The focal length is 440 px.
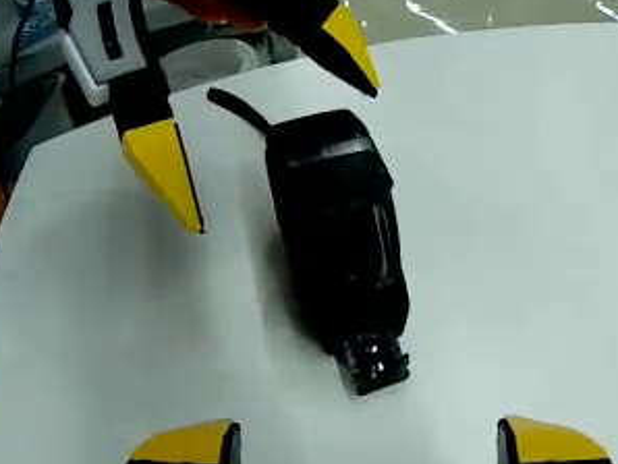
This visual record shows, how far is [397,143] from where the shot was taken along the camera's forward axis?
28.8 centimetres

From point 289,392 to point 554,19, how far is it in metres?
2.816

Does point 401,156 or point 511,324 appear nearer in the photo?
point 511,324

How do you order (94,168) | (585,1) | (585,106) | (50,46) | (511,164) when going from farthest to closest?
(585,1) > (50,46) > (94,168) > (585,106) > (511,164)

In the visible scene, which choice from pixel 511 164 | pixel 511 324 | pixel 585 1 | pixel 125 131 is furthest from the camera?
pixel 585 1

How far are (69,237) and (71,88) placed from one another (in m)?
1.344

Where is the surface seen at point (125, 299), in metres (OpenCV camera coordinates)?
(-0.108, 0.039, 0.238)

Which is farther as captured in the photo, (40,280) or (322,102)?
(322,102)

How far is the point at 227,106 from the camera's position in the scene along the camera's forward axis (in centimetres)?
35.2

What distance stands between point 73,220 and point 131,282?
0.302ft

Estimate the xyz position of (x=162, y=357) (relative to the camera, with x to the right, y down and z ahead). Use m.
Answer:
(-0.076, 0.063, 0.210)

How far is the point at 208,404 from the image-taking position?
0.190m

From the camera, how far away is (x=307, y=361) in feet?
0.648

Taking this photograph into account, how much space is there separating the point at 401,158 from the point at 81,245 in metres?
0.224

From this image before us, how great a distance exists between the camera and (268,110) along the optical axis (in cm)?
34.0

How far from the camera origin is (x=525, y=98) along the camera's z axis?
307mm

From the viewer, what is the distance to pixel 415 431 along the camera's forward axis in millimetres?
167

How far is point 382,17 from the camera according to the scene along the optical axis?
2.368 metres

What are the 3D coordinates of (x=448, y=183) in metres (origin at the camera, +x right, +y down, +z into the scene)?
(0.085, -0.030, 0.256)

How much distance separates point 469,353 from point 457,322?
17 millimetres

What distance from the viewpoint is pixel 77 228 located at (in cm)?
28.6

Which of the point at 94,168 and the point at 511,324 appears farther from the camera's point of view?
the point at 94,168

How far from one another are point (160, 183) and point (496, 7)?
2.847 meters
